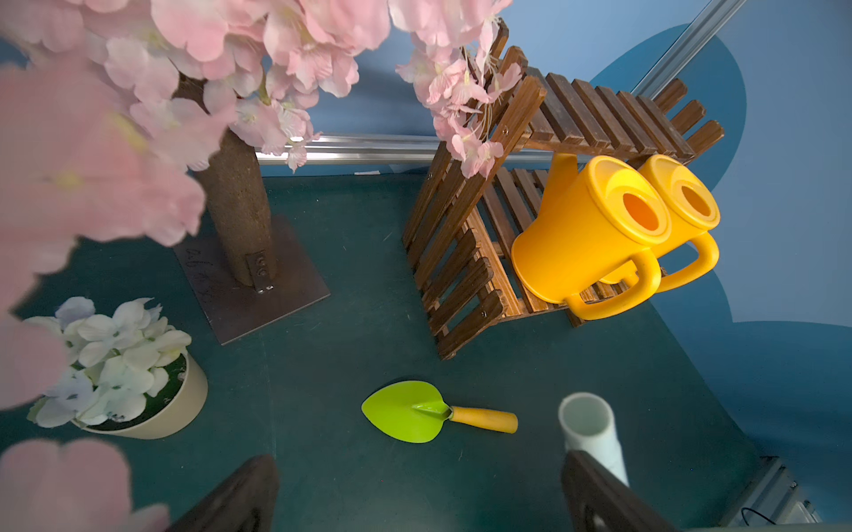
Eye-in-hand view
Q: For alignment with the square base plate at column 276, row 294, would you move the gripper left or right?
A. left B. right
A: A. left
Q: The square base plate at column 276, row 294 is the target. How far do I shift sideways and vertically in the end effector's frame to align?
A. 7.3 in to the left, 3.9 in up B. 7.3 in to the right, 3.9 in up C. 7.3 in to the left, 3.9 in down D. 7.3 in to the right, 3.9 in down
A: C. 7.3 in to the left, 3.9 in down
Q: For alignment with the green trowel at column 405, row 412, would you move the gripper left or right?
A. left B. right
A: A. left
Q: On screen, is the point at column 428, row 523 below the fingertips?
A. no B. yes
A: B. yes
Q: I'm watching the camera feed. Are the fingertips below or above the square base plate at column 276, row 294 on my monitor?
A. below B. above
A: A. below
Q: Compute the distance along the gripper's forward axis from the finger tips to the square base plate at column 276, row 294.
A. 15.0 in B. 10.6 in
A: B. 10.6 in
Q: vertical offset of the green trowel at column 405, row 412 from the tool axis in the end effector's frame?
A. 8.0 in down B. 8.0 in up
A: A. 8.0 in down
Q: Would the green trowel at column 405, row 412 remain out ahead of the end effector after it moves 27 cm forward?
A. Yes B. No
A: B. No
